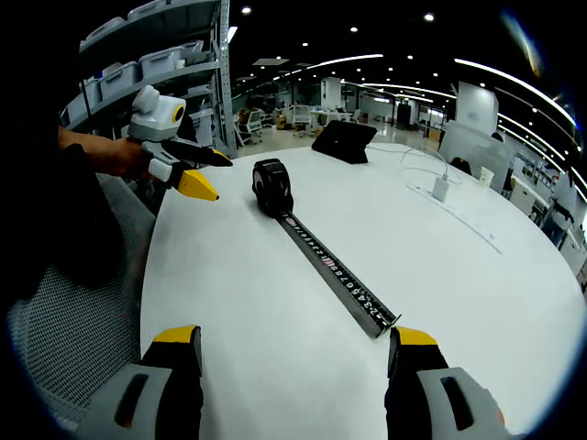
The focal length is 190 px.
Assess if the spot at (315, 266) is at a larger distance from the camera than the spot at (386, 155). Yes or no?
no
Tell me the distance from the viewpoint to the spot at (317, 335). Measure in inches.
6.4
Is the spot at (333, 252) further away from the camera than the spot at (252, 121)? Yes or no?
no
Along the viewing direction, how far away is the spot at (273, 252) in inches?
9.9
What's the range from the camera to the spot at (190, 245) in inches?
10.5
